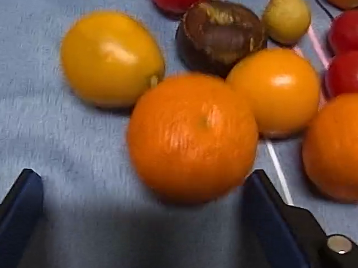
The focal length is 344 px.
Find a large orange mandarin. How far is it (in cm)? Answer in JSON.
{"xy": [193, 138], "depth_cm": 9.8}
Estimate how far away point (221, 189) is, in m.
0.10
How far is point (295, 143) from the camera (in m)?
0.14
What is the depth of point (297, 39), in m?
0.16
